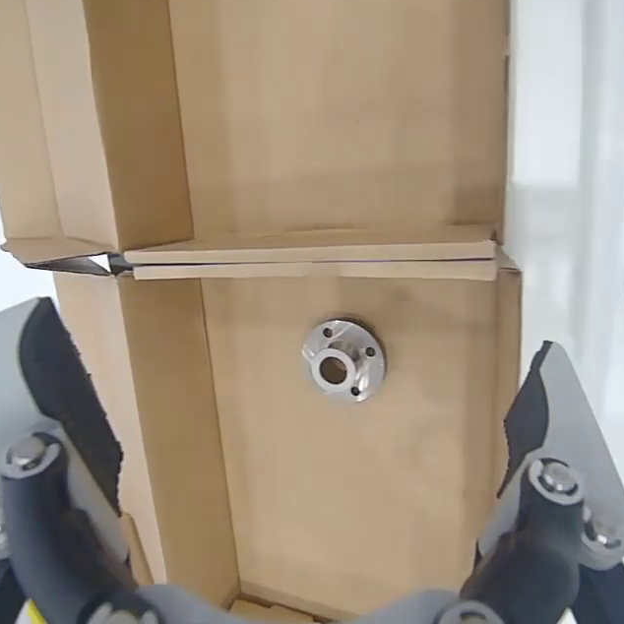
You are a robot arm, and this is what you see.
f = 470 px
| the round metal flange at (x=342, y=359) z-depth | 29cm |
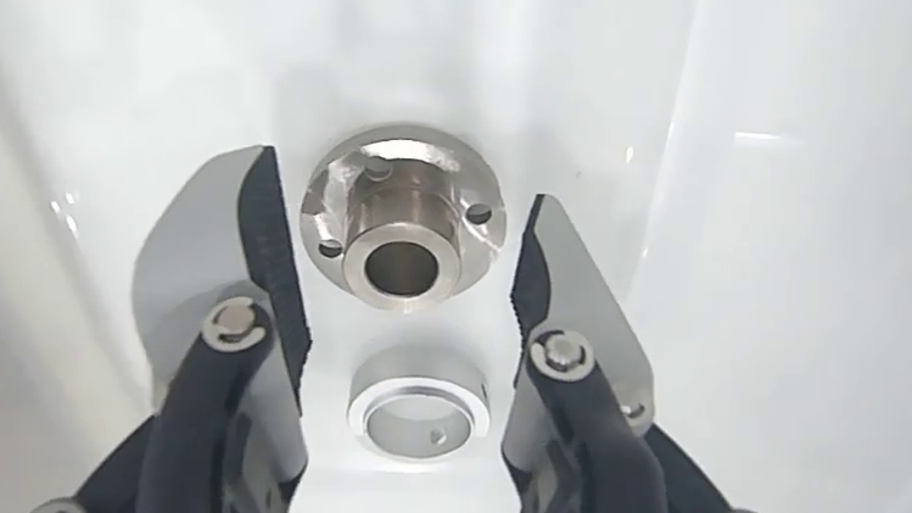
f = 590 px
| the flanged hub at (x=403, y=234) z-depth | 14cm |
